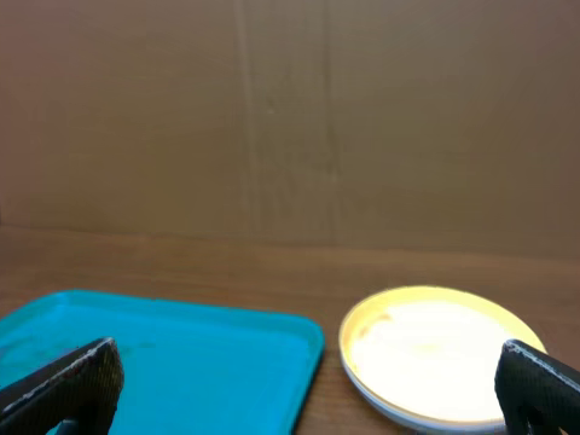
the light blue plate at (x=220, y=361) distance from fingertips - 34.7 centimetres
